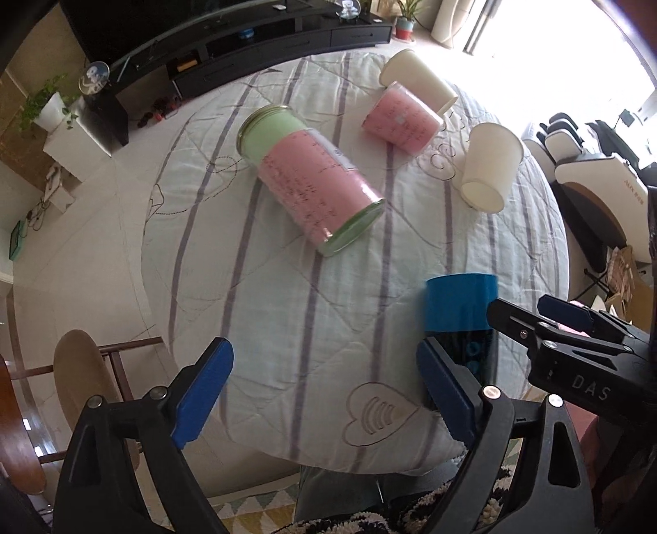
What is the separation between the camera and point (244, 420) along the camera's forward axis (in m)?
0.19

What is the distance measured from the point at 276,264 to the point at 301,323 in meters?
0.06

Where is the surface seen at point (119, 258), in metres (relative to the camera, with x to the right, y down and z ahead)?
(-0.999, -0.059, 0.945)

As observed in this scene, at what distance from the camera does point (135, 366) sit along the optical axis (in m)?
0.84

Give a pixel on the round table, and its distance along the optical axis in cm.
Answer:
[534, 230], 24.3 cm

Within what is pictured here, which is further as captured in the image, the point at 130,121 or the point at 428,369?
the point at 130,121

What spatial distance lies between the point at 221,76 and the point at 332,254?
1574mm

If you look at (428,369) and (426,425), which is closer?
(428,369)

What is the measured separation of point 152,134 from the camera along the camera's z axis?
3.613 ft

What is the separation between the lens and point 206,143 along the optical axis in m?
0.25

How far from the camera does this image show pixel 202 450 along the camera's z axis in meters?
0.78

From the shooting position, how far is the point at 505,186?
20.2cm

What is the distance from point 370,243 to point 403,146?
0.12 metres

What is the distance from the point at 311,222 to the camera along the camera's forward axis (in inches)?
7.10

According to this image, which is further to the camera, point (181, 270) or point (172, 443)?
point (181, 270)

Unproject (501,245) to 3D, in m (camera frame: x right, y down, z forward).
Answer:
(0.204, -0.028, 0.237)

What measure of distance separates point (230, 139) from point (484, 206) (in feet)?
0.97

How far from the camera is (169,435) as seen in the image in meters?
0.05
